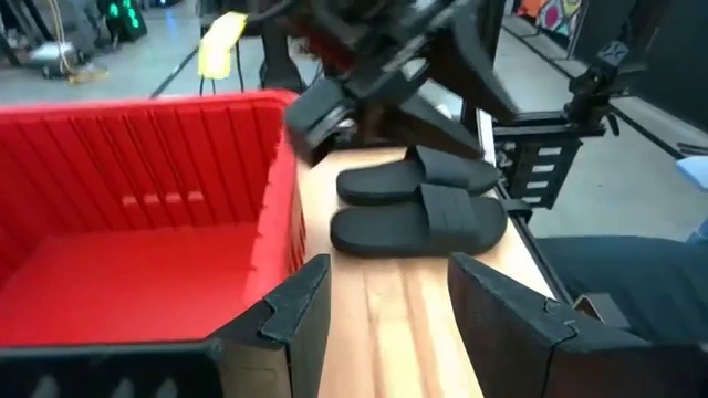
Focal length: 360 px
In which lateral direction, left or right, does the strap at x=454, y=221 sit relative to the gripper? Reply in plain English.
To line up with the strap at x=454, y=221, the gripper must shift right.
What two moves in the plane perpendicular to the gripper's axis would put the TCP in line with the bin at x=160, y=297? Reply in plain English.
Aligning the claw with the bin at x=160, y=297 in the gripper frame takes 260 millimeters to the left and 212 millimeters down.
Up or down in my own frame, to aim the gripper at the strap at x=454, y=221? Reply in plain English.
In the gripper's own frame, pointing straight at the strap at x=454, y=221 requires the gripper to move down.
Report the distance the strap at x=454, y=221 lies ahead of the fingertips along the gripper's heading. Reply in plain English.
The along-axis distance from the fingertips to the strap at x=454, y=221 works out to 343 millimeters.
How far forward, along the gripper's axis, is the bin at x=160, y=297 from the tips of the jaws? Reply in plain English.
Measured along the approach axis, the fingertips are short of the bin at x=160, y=297 by 285 millimeters.
